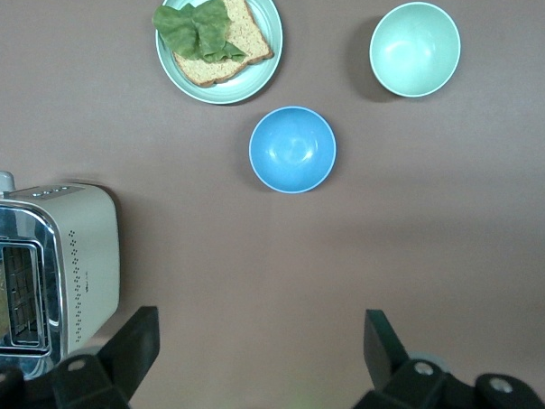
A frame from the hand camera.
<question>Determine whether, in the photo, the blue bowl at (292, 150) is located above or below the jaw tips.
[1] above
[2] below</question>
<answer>1</answer>
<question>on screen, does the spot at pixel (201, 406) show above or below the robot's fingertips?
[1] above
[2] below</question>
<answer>2</answer>
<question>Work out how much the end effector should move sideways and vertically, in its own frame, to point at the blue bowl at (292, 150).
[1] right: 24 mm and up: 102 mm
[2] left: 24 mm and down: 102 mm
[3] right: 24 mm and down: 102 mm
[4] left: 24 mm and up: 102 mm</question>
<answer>1</answer>
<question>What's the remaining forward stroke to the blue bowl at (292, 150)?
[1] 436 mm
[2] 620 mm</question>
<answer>1</answer>
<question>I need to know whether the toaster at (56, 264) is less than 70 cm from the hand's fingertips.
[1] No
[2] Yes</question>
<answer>2</answer>
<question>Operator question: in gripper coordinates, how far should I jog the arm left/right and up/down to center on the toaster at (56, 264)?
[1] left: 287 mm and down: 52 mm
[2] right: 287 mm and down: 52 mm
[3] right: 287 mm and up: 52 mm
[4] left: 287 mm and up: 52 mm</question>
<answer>1</answer>
